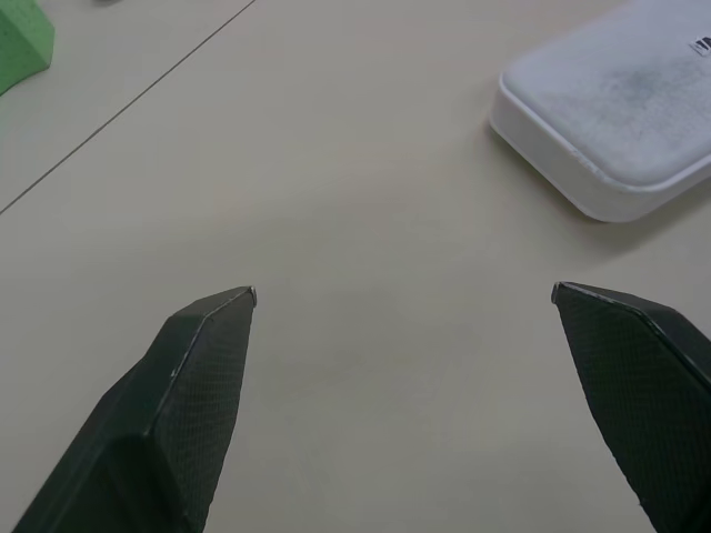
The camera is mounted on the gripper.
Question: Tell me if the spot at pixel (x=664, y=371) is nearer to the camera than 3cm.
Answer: No.

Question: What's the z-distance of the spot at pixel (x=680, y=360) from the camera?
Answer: The spot at pixel (x=680, y=360) appears at a camera distance of 6.3cm.

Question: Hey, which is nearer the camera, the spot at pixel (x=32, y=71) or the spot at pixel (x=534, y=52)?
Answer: Depth-wise, of the spot at pixel (x=32, y=71) and the spot at pixel (x=534, y=52), the nearer is the spot at pixel (x=534, y=52).

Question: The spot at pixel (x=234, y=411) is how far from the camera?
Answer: The range from the camera to the spot at pixel (x=234, y=411) is 8.8cm.

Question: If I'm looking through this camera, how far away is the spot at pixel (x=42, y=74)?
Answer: The spot at pixel (x=42, y=74) has a depth from the camera of 27.5cm.

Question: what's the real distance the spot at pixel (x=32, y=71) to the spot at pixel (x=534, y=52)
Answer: The straight-line distance between the spot at pixel (x=32, y=71) and the spot at pixel (x=534, y=52) is 29.2cm.

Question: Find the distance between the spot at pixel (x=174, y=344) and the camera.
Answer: Looking through the camera, the spot at pixel (x=174, y=344) is about 6.6cm away.

